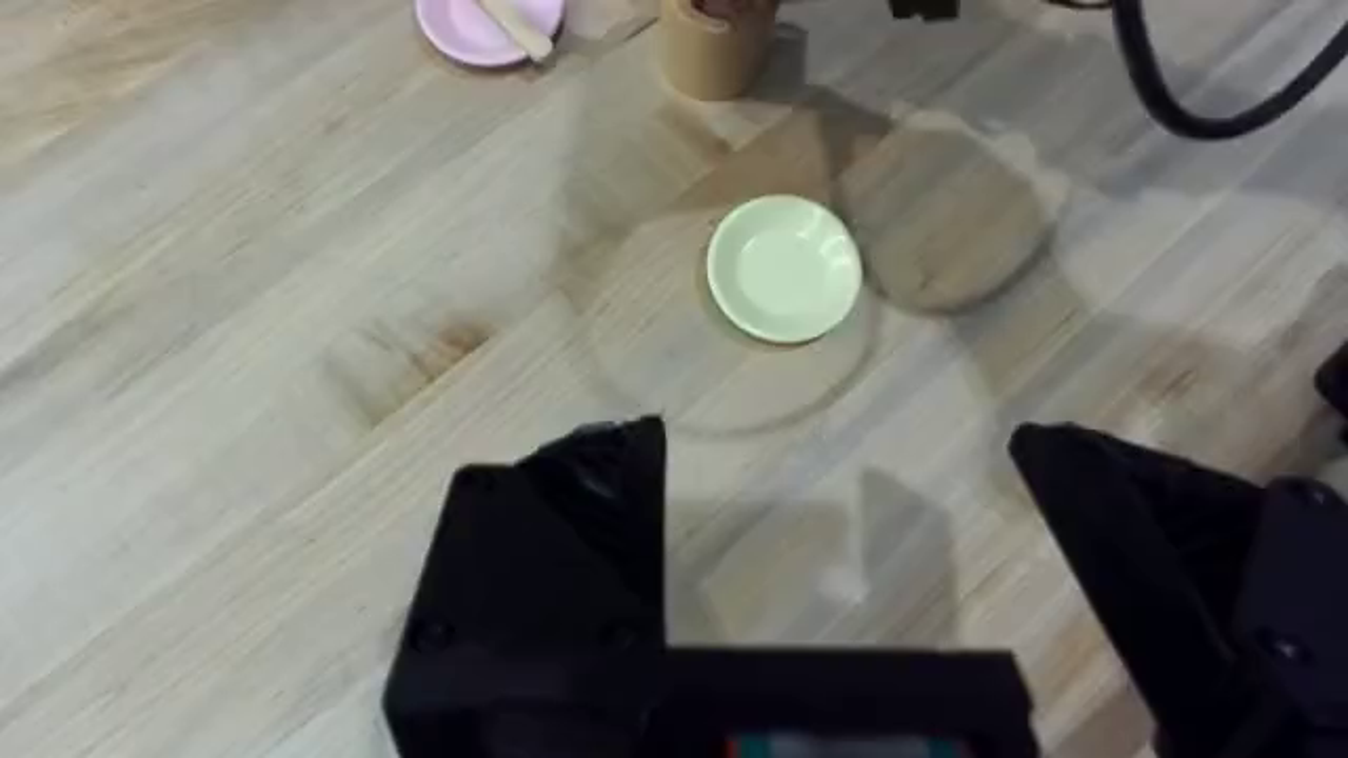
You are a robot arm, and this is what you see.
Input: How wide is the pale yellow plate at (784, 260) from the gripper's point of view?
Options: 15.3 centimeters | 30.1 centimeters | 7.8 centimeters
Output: 7.8 centimeters
